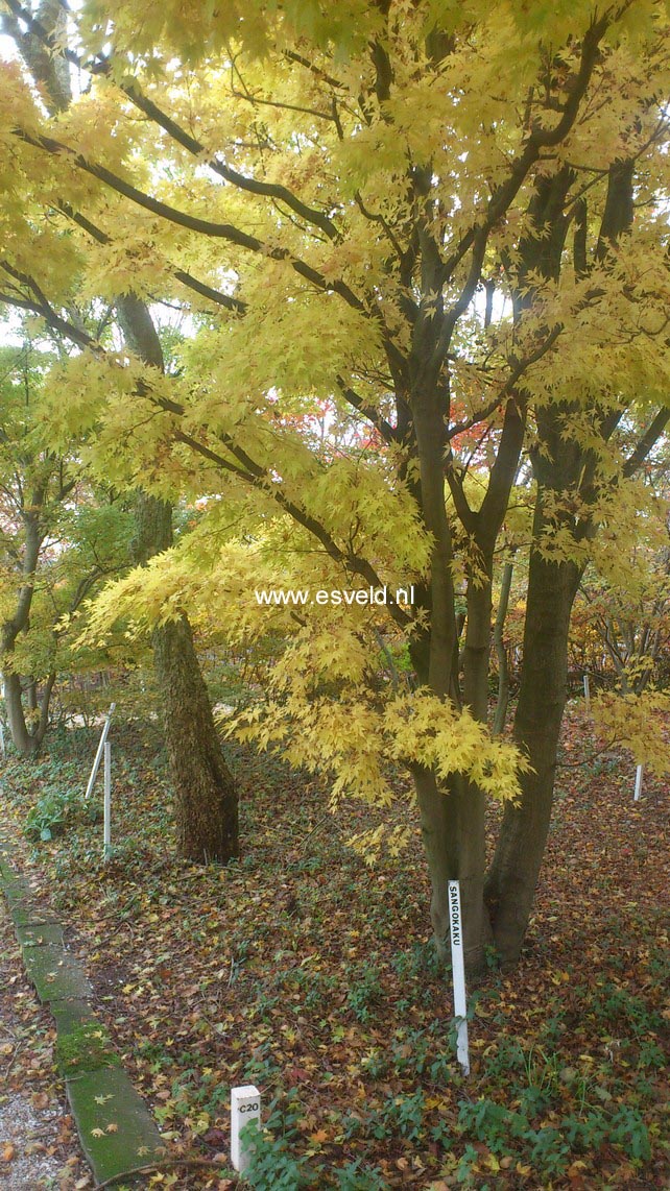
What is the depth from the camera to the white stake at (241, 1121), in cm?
290.4
